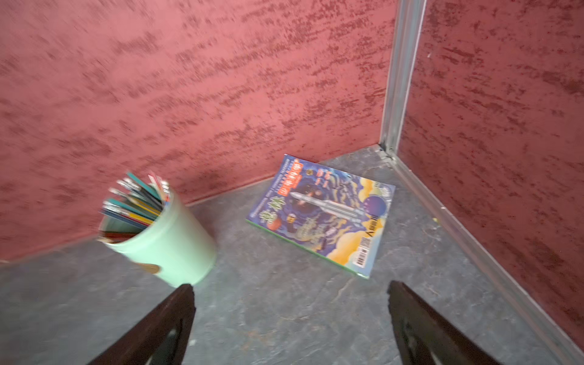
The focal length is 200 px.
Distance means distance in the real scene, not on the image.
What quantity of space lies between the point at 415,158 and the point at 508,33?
0.267 metres

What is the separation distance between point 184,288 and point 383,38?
1.608 feet

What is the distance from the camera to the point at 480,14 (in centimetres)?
27.6

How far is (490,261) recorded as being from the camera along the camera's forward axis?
0.343 m

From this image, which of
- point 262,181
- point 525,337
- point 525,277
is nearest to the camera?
point 525,337

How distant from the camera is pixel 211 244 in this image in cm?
40.4

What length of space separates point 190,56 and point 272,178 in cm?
28.5

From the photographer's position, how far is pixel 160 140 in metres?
0.430

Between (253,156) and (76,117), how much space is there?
33.1 cm

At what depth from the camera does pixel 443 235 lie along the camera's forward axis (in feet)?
1.136

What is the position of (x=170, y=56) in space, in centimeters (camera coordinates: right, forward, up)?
(-19.7, 34.4, 19.0)

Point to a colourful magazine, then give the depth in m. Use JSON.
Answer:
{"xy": [322, 211], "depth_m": 0.414}

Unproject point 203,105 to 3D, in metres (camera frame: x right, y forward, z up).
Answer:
(-0.168, 0.405, 0.135)

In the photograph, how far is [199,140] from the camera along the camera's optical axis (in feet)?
1.477

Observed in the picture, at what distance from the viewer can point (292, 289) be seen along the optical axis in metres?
0.339

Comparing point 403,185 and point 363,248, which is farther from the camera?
point 403,185

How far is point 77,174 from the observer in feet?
1.444

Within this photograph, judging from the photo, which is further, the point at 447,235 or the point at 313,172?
the point at 313,172
